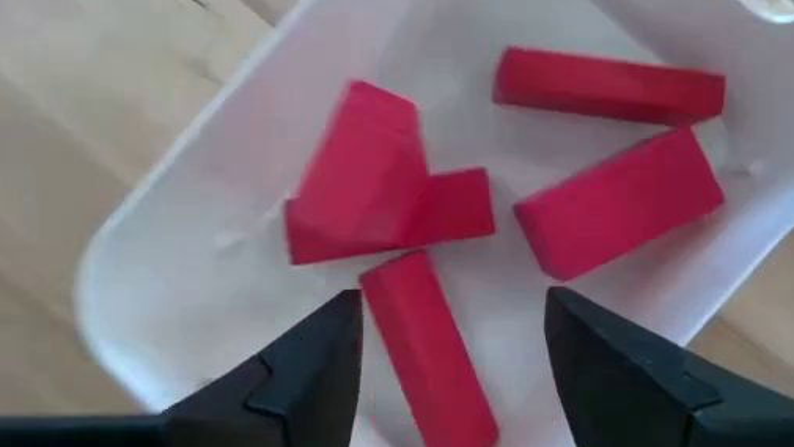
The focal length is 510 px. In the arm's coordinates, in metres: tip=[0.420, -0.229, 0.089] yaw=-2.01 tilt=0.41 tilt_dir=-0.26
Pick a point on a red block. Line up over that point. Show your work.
Red block: pixel (403, 290)
Where the gripper would land: (454, 281)
Error right in the picture ≈ -0.018 m
Error up in the picture ≈ -0.002 m
Picture right, in the arm's axes = (cos(yaw), sin(yaw)) = (cos(-2.01), sin(-2.01)) = (-0.425, -0.905)
Picture up, in the arm's axes = (-sin(yaw), cos(yaw)) = (0.905, -0.425)
Move = error right · picture right + error up · picture up = -0.018 · (-0.425, -0.905) + (-0.002) · (0.905, -0.425) = (0.006, 0.017) m
Target = tip + move = (0.420, -0.229) + (0.006, 0.017) = (0.426, -0.212) m
Distance to move = √(0.006² + 0.017²) = 0.018 m
Lined up to begin with (within 0.02 m)? 0.018 < 0.02, so yes
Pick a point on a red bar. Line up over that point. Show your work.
Red bar: pixel (546, 79)
Where the gripper would land: (454, 281)
Error right in the picture ≈ 0.031 m
Error up in the picture ≈ 0.071 m
Picture right, in the arm's axes = (cos(yaw), sin(yaw)) = (cos(-2.01), sin(-2.01)) = (-0.425, -0.905)
Picture up, in the arm's axes = (-sin(yaw), cos(yaw)) = (0.905, -0.425)
Move = error right · picture right + error up · picture up = 0.031 · (-0.425, -0.905) + 0.071 · (0.905, -0.425) = (0.051, -0.058) m
Target = tip + move = (0.420, -0.229) + (0.051, -0.058) = (0.471, -0.287) m
Distance to move = √(0.051² + (-0.058)²) = 0.077 m
Lined up to begin with (within 0.02 m)? 0.077 ≥ 0.02, so no
